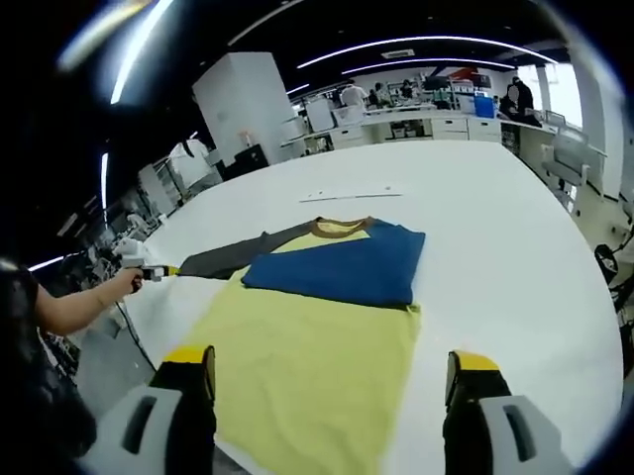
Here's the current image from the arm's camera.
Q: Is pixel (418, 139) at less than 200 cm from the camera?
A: No
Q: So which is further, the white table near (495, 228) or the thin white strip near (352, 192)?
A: The thin white strip
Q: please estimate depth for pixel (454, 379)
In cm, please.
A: About 7.2 cm
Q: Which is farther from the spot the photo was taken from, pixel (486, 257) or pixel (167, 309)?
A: Pixel (167, 309)
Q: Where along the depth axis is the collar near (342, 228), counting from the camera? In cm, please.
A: About 41.0 cm
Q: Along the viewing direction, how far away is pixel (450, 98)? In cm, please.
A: About 351.3 cm
